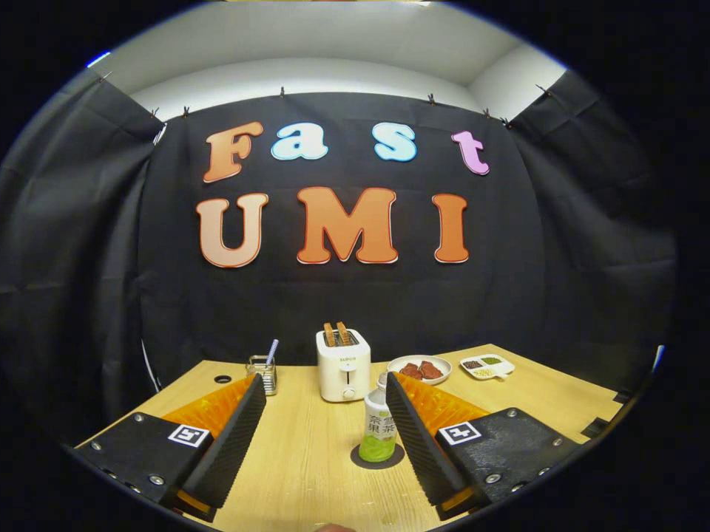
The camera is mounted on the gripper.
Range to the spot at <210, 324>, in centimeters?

75.7 centimeters

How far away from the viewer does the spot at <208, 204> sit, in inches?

30.4 inches

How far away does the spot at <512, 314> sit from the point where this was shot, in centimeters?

86.9 centimeters

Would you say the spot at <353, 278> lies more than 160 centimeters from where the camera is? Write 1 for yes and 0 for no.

0

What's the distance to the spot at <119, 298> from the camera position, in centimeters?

57.5 centimeters

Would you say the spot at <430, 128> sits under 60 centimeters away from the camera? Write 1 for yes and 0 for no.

0

